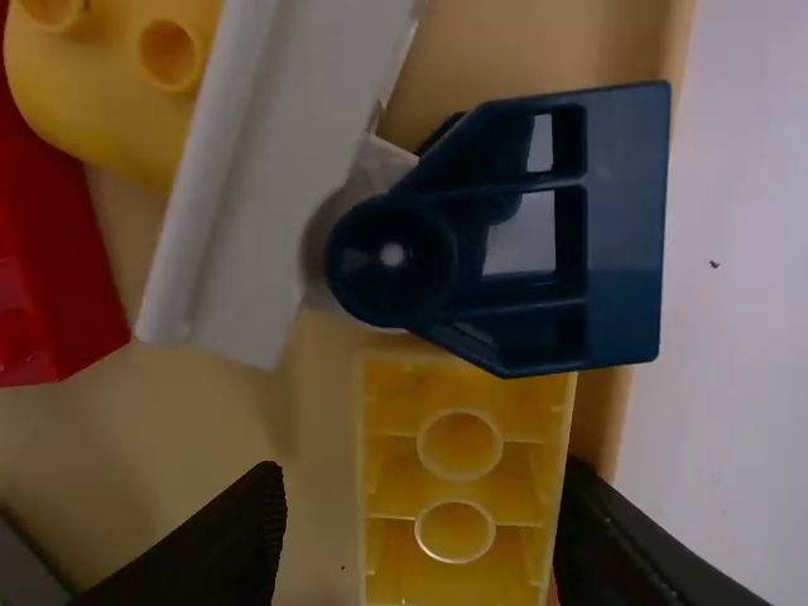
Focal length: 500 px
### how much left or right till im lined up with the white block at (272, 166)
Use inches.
Left: 0.6 in

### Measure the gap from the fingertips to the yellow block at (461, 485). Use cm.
Roughly 1.8 cm

